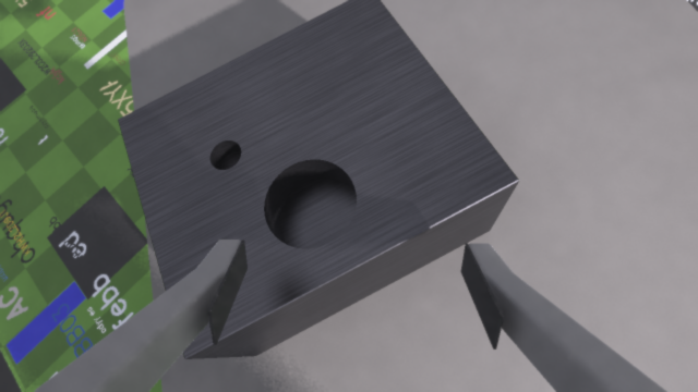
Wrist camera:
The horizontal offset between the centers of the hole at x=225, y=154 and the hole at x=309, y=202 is 2 inches.
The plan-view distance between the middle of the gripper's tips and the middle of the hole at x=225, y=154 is 3 inches.
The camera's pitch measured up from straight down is 23 degrees.
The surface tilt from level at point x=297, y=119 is 0 degrees.
